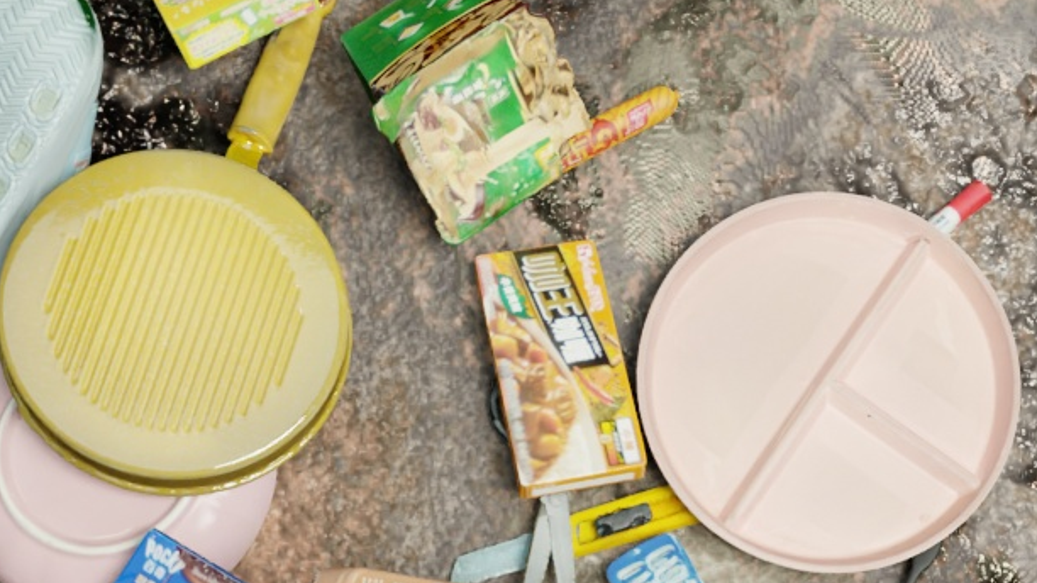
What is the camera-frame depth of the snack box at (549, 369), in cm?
92.6
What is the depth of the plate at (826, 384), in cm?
92.8
